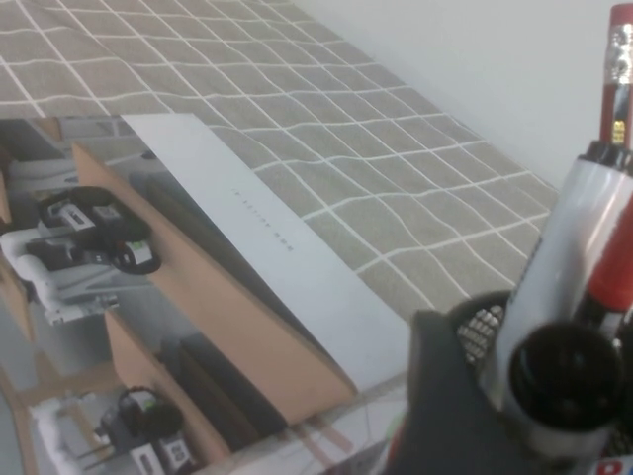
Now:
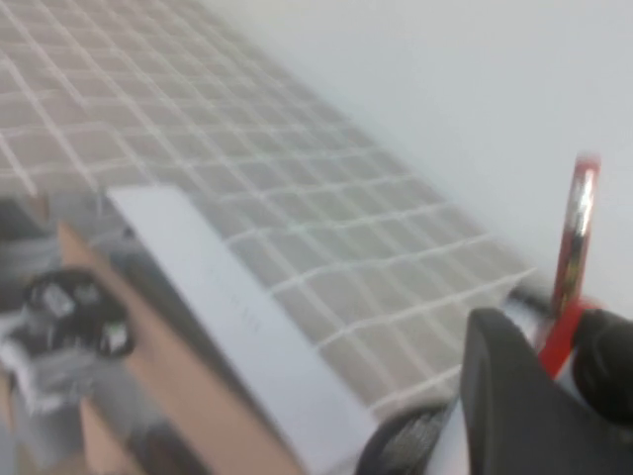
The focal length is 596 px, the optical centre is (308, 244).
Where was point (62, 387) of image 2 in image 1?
[84, 300]
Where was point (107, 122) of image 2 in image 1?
[120, 57]
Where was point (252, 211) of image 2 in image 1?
[277, 143]
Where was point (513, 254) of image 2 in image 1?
[555, 190]
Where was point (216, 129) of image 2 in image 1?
[234, 66]
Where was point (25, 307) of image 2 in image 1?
[41, 223]
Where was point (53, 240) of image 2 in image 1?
[69, 161]
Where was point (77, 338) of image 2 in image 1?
[98, 254]
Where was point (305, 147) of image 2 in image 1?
[328, 85]
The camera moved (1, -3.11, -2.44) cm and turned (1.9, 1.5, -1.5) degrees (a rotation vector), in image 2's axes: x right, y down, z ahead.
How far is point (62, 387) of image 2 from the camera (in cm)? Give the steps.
In image 1: (84, 300)
Lens distortion: small
Without the rotation = (84, 300) rotated by (-1.9, -1.5, 1.5) degrees = (64, 315)
Parallax in y = 315 - 387 = -72 px
Pixels from centre = 315 - 244 = 71 px
Depth = (focal length * move down - pixels from centre * move ahead) / parallax = (596 * (-3.11) - 71 * (-2.44)) / (-72) = (-1853.56 - (-173.24)) / (-72) = -1680.32 / (-72) = 23.3 cm
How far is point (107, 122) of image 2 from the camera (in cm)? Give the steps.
In image 1: (120, 57)
Lens distortion: small
Without the rotation = (120, 57) rotated by (-1.9, -1.5, 1.5) degrees = (109, 72)
Parallax in y = 72 - 122 = -50 px
Pixels from centre = 72 - 244 = -172 px
Depth = (focal length * move down - pixels from centre * move ahead) / parallax = (596 * (-3.11) - (-172) * (-2.44)) / (-50) = (-1853.56 - 419.68) / (-50) = -2273.24 / (-50) = 45.5 cm
